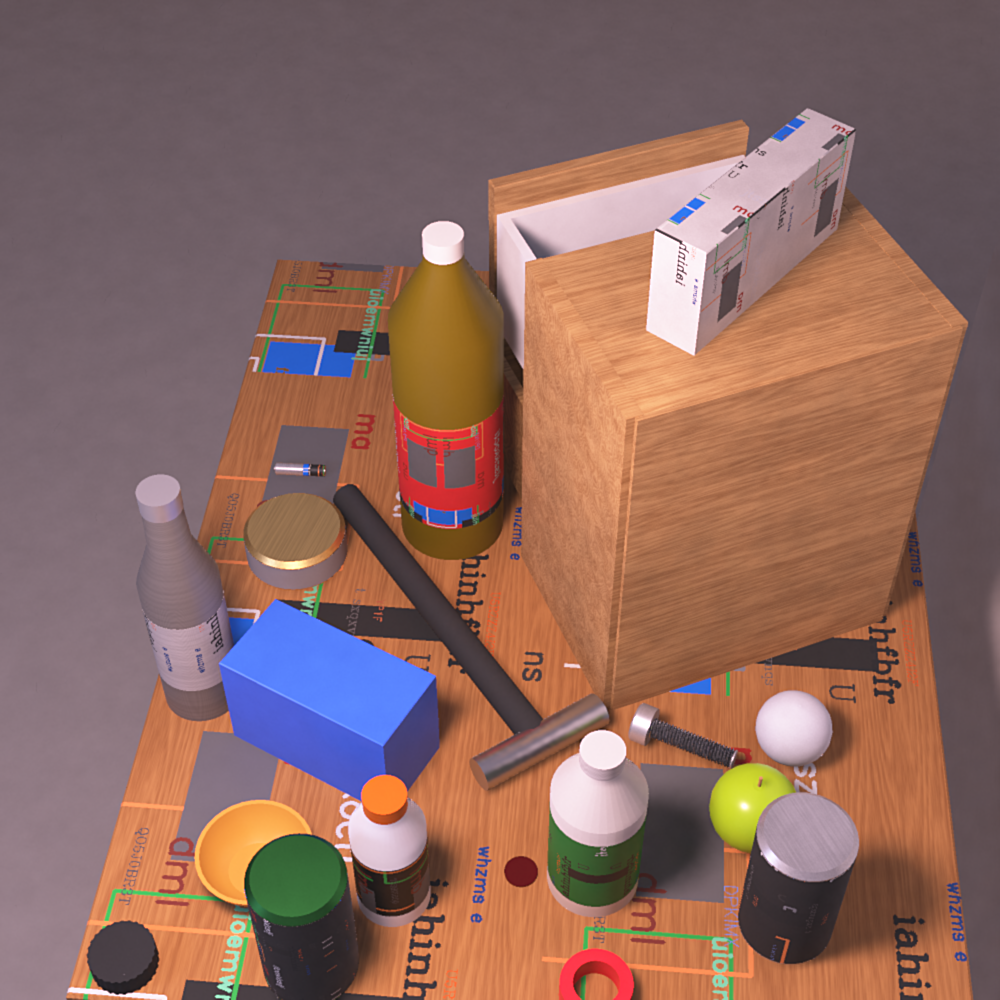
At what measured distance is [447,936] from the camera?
112.6 cm

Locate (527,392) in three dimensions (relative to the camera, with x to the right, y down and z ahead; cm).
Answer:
(2.1, -8.1, 121.3)

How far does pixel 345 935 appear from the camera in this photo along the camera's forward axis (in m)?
1.049

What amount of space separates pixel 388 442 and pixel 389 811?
0.485 m

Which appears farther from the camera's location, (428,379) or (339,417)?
(339,417)

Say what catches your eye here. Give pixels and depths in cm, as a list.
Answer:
- coin (521,871): 115.8 cm
- battery (300,469): 142.0 cm

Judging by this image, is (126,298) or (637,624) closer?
(637,624)

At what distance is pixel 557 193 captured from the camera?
1.241 metres

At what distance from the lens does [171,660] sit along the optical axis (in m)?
1.194

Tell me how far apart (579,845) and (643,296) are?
0.374m

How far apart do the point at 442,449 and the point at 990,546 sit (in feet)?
1.848

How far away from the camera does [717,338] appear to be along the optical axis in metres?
1.076

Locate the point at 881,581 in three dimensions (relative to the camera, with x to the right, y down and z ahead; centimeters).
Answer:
(30.2, 6.5, 127.2)

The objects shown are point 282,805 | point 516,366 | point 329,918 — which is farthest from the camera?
point 516,366

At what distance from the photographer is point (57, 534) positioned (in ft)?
8.148

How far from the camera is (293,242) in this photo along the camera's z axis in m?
2.971

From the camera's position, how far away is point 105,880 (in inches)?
45.49

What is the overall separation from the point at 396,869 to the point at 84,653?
53.64 inches
